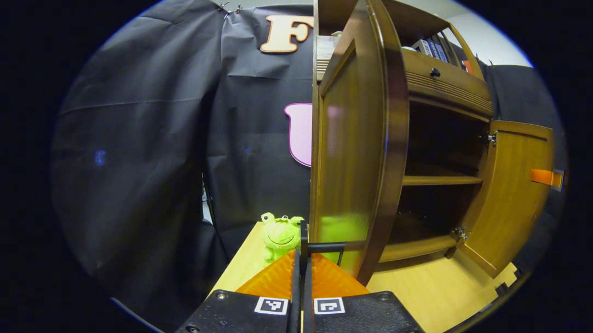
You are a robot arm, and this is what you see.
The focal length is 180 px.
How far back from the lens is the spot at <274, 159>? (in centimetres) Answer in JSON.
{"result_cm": 69.1}
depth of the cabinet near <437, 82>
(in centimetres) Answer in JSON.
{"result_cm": 24.7}
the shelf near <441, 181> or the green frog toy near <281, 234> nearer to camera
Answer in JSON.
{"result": "shelf"}
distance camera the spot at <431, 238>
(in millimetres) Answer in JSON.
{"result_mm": 444}
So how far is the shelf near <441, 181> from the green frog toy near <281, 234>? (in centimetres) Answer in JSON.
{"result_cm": 45.6}
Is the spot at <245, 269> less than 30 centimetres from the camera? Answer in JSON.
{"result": false}
